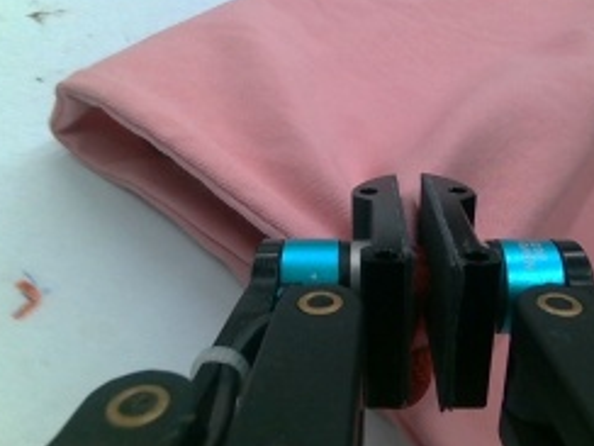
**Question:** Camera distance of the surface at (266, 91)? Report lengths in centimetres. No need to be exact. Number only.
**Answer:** 17

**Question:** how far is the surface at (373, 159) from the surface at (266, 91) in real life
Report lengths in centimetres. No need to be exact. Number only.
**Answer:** 4

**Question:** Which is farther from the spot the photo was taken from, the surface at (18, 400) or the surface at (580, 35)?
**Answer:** surface at (580, 35)

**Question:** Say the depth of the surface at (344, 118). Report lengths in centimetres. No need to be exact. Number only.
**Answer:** 18

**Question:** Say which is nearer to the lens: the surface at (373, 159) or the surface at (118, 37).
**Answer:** surface at (373, 159)

